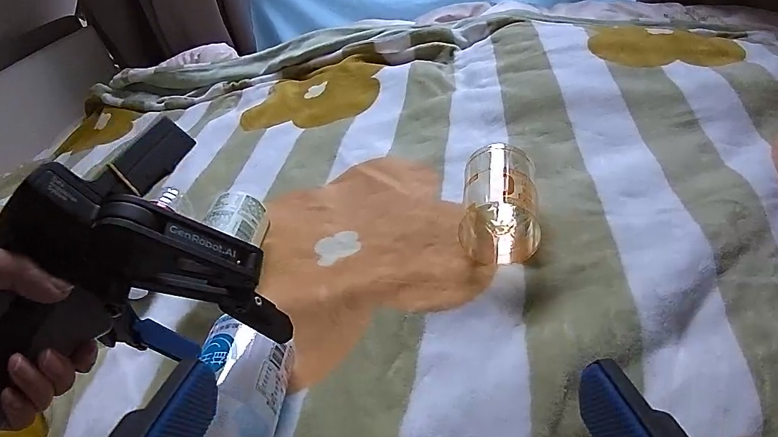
Printing this photo line by line beginning at the top, would the cup start printing earlier than the white bottle @ (248, 382)? -> Yes.
If you rotated this photo by 180 degrees, would the white bottle @ (248, 382) be the higher of the two, compared with the cup? -> Yes.
Should the camera pan left to bring the white bottle @ (248, 382) to the centre of the shot? -> Yes.
If the white bottle @ (248, 382) tows the cup behind it, which way is the pair heading in the image, left or right? -> Left.
